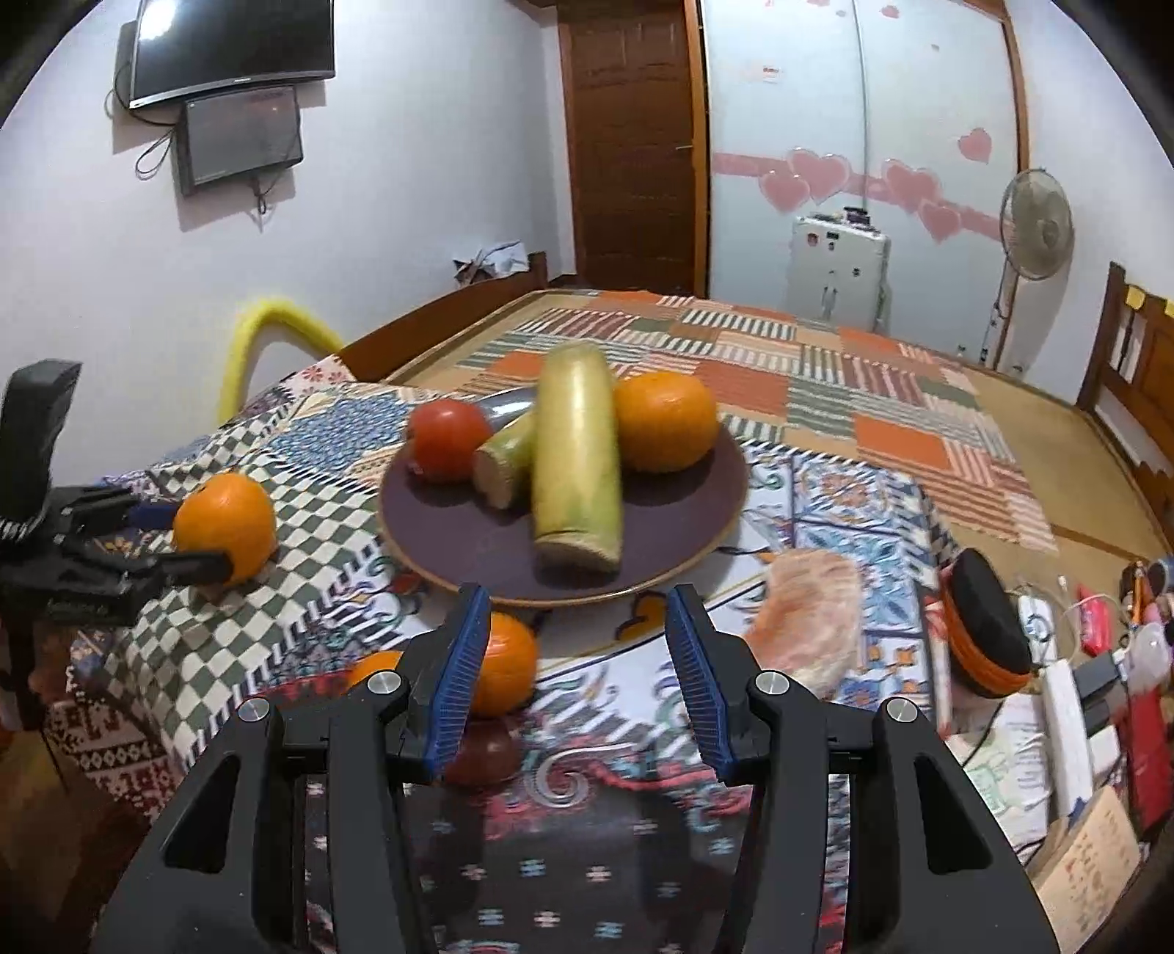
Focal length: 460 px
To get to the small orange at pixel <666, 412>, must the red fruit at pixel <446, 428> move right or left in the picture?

right

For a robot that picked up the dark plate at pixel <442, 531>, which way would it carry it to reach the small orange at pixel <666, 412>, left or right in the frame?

right

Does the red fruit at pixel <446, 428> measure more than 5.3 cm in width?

no

